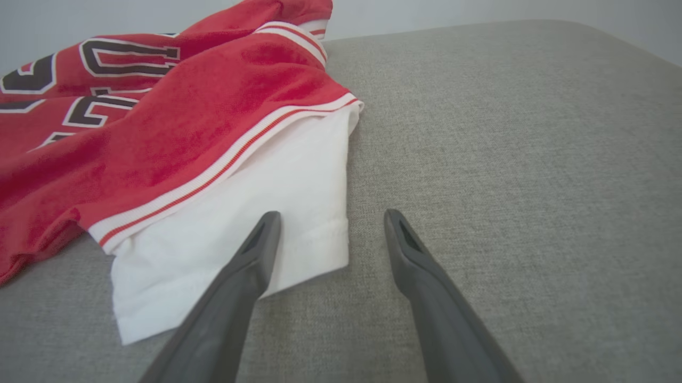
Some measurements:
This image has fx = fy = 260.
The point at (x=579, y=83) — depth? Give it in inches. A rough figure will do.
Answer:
7
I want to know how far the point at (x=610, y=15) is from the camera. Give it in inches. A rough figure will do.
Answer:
17
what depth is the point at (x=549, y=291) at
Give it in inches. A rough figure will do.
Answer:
4
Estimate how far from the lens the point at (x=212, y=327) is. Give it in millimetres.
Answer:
64
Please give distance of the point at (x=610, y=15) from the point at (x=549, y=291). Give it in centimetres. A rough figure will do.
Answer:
64
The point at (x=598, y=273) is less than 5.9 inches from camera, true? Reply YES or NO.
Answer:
YES
